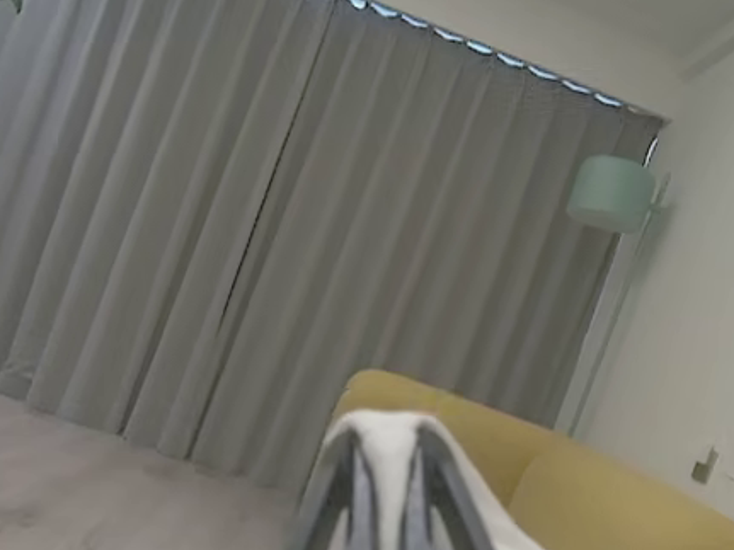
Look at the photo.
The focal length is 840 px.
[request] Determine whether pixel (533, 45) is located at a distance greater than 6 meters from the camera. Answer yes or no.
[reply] no
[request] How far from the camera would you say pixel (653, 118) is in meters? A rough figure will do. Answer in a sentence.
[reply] Pixel (653, 118) sits about 3.7 meters away.
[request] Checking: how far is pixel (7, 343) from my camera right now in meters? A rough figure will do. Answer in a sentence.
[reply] It's roughly 3.5 meters from the lens.
